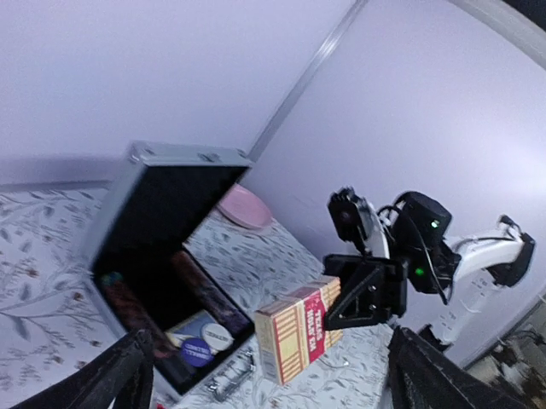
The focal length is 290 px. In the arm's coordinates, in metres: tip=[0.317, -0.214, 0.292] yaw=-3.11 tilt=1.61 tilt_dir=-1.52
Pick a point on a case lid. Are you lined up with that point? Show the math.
Case lid: pixel (167, 187)
Where the gripper would land if lowered straight down: below the image
Gap right in the image ≈ -0.087 m
Gap up in the image ≈ 0.257 m
Image right, in the arm's axes = (cos(yaw), sin(yaw)) = (cos(-3.11), sin(-3.11)) = (-1.000, -0.032)
Image up, in the arm's axes = (-sin(yaw), cos(yaw)) = (0.032, -1.000)
Move = gap right * image right + gap up * image up = -0.087 * (-1.000, -0.032) + 0.257 * (0.032, -1.000) = (0.095, -0.254) m
Goal = tip + move = (0.317, -0.214) + (0.095, -0.254) = (0.412, -0.468) m
Distance to move = sqrt(0.095^2 + (-0.254)^2) = 0.271 m
Lined up (within 0.02 m)? 0.271 >= 0.02, so no
